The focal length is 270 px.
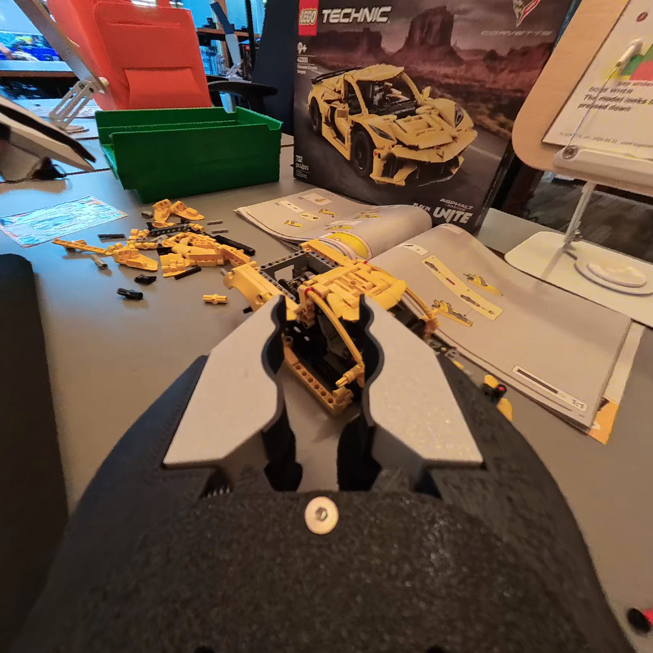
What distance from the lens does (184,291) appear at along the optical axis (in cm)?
30.4

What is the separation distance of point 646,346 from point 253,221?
0.496 m

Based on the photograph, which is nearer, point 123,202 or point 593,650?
point 593,650

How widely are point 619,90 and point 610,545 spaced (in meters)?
0.376

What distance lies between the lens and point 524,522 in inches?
2.04

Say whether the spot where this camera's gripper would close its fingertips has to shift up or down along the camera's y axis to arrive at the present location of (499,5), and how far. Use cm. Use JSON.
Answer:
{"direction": "up", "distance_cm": 33.6}

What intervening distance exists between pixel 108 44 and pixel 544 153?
1016mm

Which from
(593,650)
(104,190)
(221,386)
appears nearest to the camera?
(593,650)

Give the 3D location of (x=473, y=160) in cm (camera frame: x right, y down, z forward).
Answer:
(20.3, -22.9, 37.9)

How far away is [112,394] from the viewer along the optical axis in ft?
0.694

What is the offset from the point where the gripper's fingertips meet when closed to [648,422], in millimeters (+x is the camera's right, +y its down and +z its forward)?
(251, 90, 60)

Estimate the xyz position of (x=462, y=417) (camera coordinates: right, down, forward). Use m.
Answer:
(0.036, 0.024, 0.072)

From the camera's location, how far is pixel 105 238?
1.236ft

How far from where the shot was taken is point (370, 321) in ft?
0.366

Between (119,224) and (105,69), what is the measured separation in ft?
2.193

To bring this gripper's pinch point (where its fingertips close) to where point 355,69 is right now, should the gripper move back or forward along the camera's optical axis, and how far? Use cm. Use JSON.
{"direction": "forward", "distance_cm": 26.5}

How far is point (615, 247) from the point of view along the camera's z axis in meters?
1.924

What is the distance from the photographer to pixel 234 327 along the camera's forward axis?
26.9 cm

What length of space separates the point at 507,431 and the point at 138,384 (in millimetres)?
247

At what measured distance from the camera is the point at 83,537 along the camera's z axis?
50 mm

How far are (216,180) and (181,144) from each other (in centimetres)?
7.7

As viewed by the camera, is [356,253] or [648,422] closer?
[648,422]

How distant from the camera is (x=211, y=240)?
1.232 ft

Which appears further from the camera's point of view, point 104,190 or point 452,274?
point 104,190

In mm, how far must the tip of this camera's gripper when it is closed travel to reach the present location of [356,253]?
191

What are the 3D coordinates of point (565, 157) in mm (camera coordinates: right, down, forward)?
(239, -168, 273)

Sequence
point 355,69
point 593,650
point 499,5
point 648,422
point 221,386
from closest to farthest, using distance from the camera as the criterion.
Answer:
point 593,650 → point 221,386 → point 648,422 → point 499,5 → point 355,69
